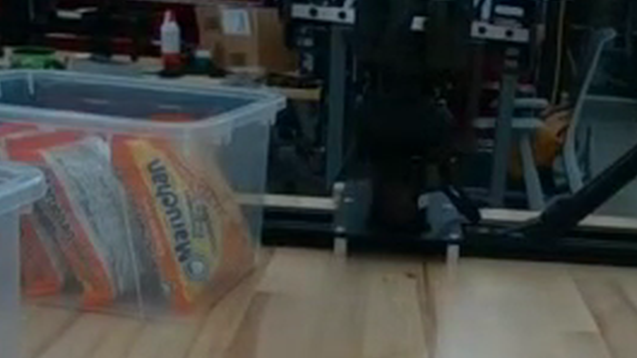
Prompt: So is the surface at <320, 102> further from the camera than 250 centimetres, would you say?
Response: yes

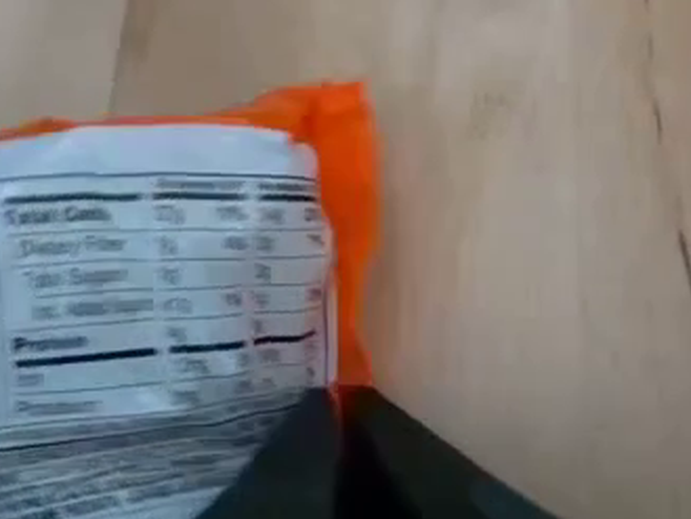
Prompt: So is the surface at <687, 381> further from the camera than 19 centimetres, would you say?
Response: no

